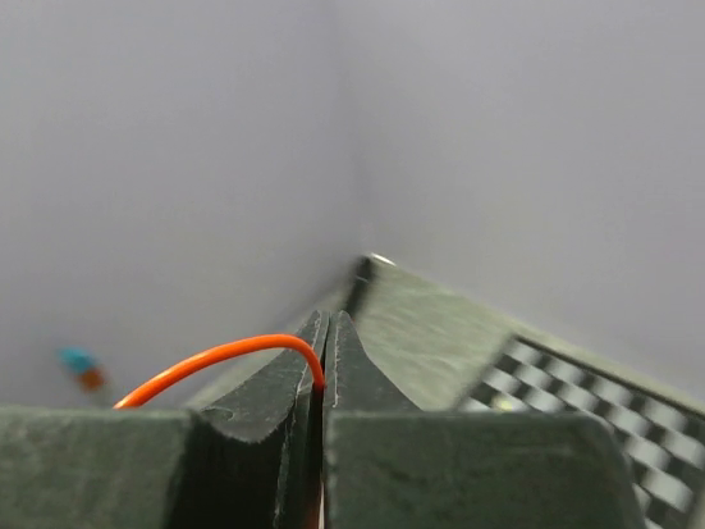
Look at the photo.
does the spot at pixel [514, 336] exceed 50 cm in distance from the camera yep
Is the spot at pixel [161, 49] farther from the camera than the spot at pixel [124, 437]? yep
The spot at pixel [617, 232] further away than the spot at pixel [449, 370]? nope
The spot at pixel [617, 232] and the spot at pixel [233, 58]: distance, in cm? around 62.0 cm
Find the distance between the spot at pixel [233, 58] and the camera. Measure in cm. around 76.9 cm
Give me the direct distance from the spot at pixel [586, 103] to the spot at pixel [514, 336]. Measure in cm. around 42.5 cm
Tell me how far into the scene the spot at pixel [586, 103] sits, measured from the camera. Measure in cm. around 63.9 cm
